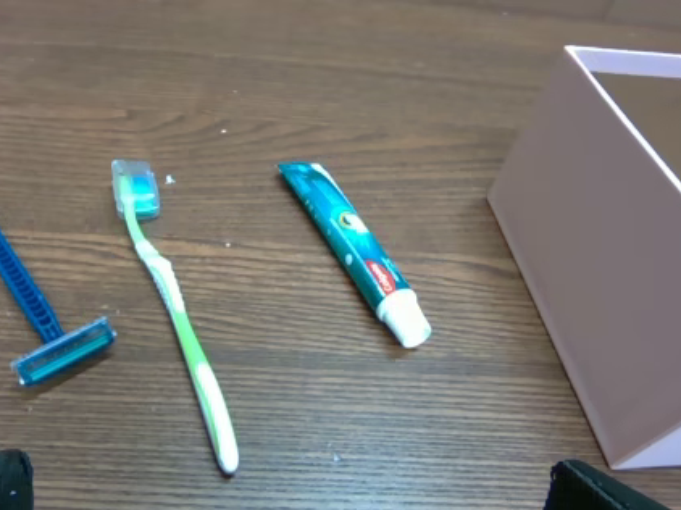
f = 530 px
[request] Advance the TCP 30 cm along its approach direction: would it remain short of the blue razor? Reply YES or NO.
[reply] NO
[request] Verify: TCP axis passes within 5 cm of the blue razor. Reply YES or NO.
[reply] NO
